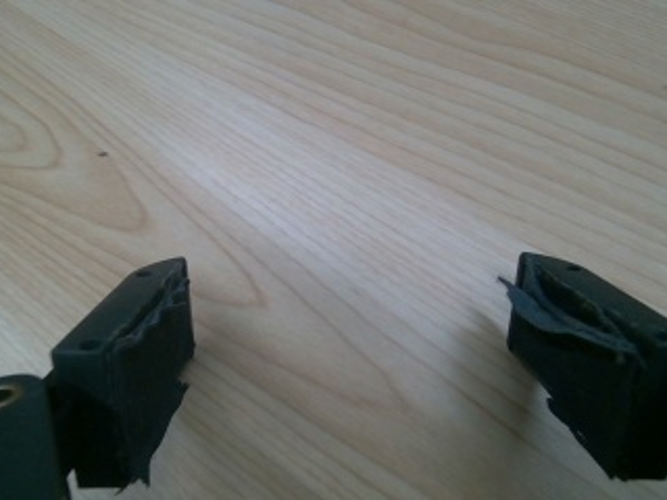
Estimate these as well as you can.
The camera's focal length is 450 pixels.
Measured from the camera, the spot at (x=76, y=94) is 142 millimetres away.
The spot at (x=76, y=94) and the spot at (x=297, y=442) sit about 127 millimetres from each other.
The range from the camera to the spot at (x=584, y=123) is 143 millimetres.
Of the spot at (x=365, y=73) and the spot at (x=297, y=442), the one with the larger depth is the spot at (x=365, y=73).
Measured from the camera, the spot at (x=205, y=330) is 105 millimetres away.
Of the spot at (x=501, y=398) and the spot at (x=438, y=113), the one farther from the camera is the spot at (x=438, y=113).
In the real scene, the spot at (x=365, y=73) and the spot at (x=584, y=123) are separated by 70 millimetres, point to point.
